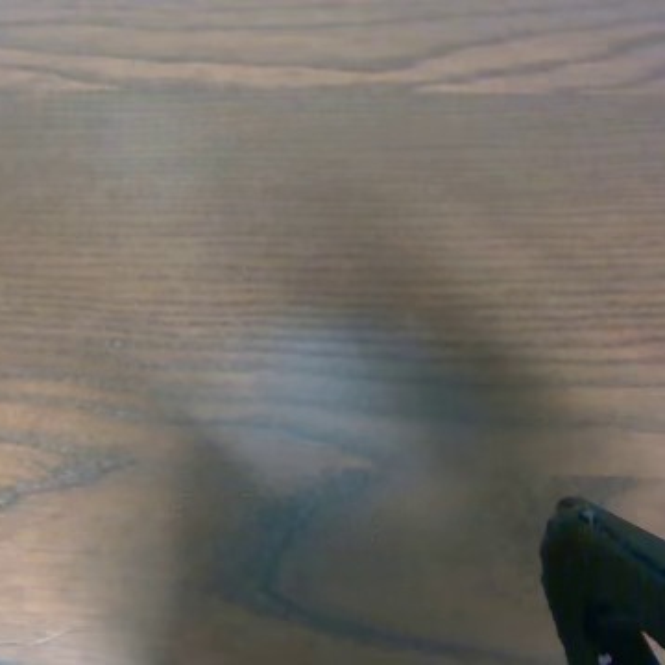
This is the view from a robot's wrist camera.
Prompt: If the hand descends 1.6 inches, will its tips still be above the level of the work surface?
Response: Yes

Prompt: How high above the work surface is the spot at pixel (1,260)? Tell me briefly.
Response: It's 0.0 inches up.

